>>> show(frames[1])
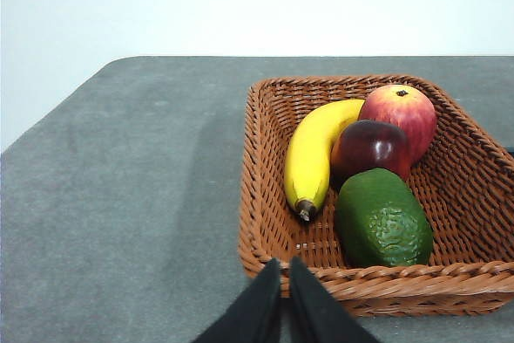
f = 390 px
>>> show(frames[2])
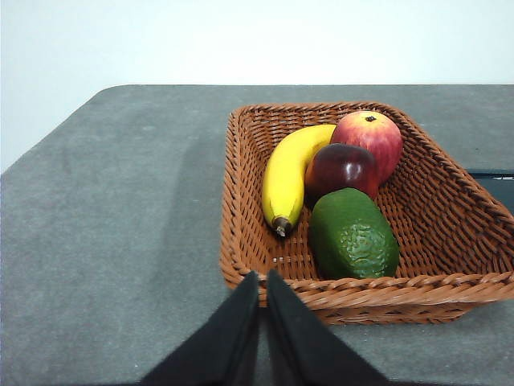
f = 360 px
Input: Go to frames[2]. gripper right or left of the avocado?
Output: Left.
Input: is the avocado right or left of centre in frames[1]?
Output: Right.
